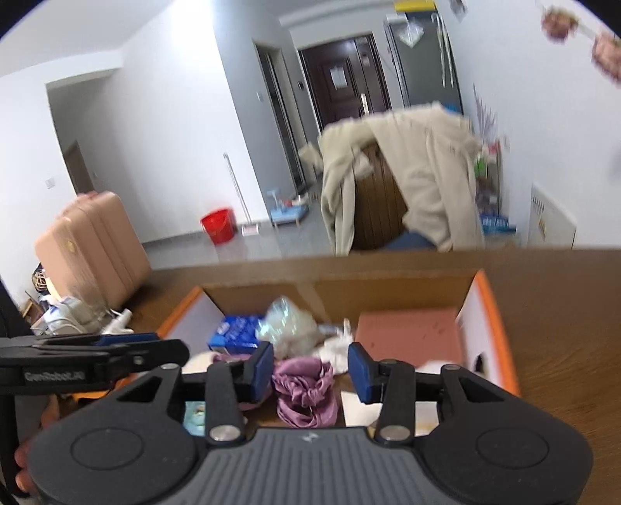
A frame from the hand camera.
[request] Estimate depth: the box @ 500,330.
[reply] 7.0 inches.
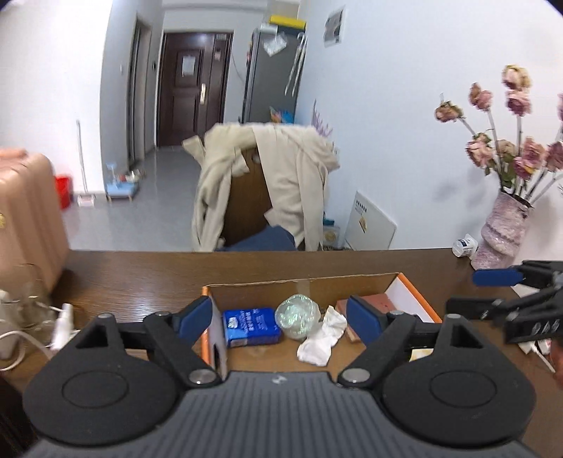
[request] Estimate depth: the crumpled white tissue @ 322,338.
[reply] 14.0 inches.
